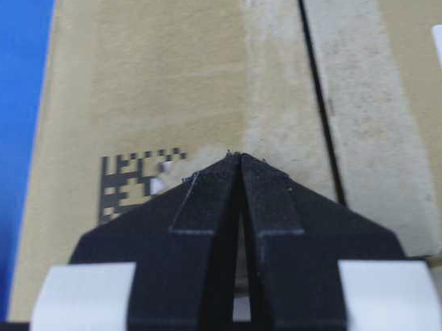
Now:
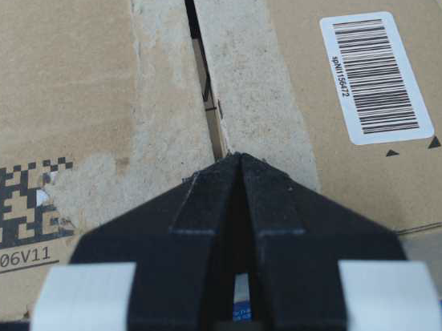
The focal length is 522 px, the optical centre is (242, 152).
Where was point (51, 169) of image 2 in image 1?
[166, 159]
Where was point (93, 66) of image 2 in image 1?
[205, 59]
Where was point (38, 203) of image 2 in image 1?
[154, 192]
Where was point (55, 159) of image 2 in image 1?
[170, 149]
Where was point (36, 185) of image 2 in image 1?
[151, 174]
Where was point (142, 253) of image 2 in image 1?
on the gripper
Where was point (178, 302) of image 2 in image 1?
on the gripper
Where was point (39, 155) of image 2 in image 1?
[154, 144]
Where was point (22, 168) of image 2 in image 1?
[138, 156]
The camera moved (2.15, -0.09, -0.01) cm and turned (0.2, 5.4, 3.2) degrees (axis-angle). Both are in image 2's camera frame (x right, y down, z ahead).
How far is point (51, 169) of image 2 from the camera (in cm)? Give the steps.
In image 1: (166, 159)
Lens distortion: small
With the camera's turn undone = (166, 159) rotated by (-0.2, -5.4, -3.2) degrees = (116, 167)
Shift in x = 116 - 51 = 65 px
Pixels from centre = 116 - 242 = -126 px
Depth = (focal length * move right - pixels from centre * move ahead) / shift = (522 * 2.15 - (-126) * (-0.01)) / 65 = (1122.3 - 1.26) / 65 = 1121.04 / 65 = 17.2 cm
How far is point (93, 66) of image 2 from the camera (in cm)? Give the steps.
In image 1: (205, 59)
Lens distortion: small
With the camera's turn undone = (205, 59) rotated by (-0.2, -5.4, -3.2) degrees = (150, 63)
Shift in x = 150 - 93 = 57 px
Pixels from centre = 150 - 242 = -92 px
Depth = (focal length * move right - pixels from centre * move ahead) / shift = (522 * 2.15 - (-92) * (-0.01)) / 57 = (1122.3 - 0.92) / 57 = 1121.38 / 57 = 19.7 cm
